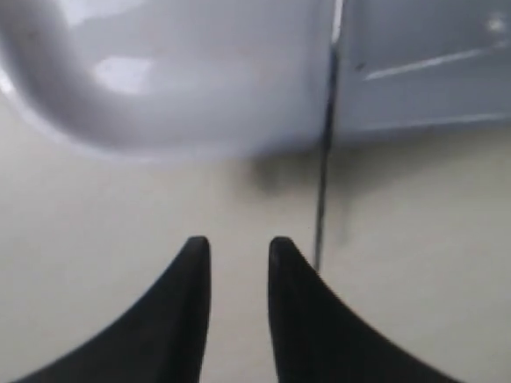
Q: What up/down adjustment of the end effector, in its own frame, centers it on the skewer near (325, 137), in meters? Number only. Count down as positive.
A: -0.03
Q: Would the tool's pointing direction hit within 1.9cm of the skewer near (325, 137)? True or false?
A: false
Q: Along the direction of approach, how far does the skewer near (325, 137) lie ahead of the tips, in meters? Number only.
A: 0.02
